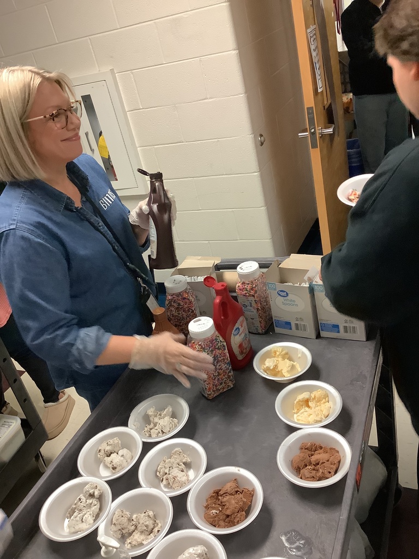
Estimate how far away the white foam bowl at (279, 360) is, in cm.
129.1
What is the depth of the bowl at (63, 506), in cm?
103.1
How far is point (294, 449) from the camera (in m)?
0.998
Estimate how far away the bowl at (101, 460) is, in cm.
113.9
